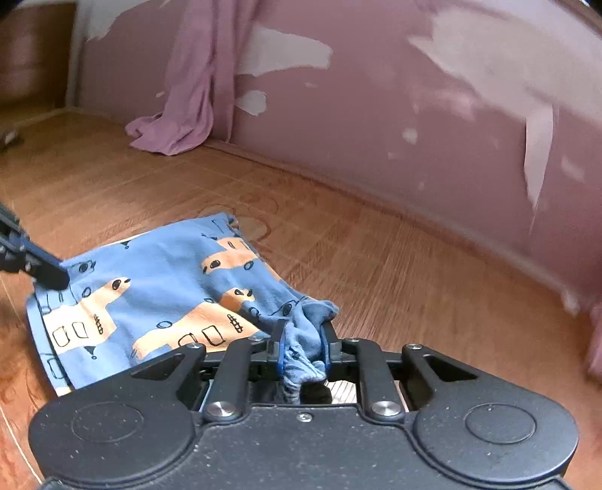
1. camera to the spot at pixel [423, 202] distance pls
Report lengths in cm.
I'd say 48.4 cm.
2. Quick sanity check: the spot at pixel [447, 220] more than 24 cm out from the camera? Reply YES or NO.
YES.
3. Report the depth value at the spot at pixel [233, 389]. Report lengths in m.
It's 0.064 m away.
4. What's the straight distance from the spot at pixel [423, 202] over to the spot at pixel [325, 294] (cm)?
The distance is about 33.3 cm.
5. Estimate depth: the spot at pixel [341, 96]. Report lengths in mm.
The spot at pixel [341, 96] sits about 464 mm away.
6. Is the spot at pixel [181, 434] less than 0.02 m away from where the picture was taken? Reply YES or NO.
NO.
